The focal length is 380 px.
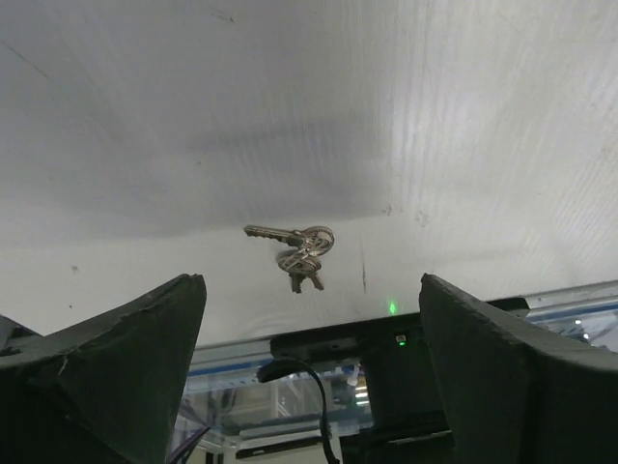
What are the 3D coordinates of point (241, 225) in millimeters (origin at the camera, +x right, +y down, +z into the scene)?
(-30, -5, 171)

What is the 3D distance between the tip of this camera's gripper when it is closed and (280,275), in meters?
0.064

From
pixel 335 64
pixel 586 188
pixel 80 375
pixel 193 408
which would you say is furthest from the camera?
pixel 193 408

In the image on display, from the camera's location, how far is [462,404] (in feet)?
0.348

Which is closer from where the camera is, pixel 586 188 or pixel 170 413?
pixel 170 413

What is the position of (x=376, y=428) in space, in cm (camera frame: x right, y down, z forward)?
(4.8, 13.8, 27.0)

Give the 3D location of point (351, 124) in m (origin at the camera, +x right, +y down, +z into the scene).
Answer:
(0.015, -0.039, 0.133)

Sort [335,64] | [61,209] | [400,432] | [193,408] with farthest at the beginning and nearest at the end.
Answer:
1. [193,408]
2. [400,432]
3. [61,209]
4. [335,64]

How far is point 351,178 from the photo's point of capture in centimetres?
15.4

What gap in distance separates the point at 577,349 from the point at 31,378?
0.101 metres

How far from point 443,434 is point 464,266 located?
0.357 feet

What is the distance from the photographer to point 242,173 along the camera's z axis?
146 millimetres

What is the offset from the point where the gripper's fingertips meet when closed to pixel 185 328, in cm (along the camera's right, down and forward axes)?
(-4.2, 1.4, -2.0)

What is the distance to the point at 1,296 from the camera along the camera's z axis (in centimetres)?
19.8

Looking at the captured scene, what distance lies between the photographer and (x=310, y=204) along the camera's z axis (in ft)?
0.541

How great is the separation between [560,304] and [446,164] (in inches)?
8.66

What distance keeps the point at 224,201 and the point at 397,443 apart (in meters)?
0.195

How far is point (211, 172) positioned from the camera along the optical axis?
0.472 ft

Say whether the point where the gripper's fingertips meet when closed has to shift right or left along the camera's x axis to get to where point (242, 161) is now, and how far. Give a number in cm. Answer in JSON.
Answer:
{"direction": "left", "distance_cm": 2.5}

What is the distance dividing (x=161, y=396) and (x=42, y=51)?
102 mm

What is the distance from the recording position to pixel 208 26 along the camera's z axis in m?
0.101

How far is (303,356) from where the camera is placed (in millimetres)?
316

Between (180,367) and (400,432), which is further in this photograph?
(400,432)

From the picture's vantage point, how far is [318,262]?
203mm

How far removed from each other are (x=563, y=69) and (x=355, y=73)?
0.070 m

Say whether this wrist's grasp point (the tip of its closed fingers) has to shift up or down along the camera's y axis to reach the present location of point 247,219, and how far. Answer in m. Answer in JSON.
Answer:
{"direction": "up", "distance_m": 0.025}

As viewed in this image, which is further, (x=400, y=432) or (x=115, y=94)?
(x=400, y=432)
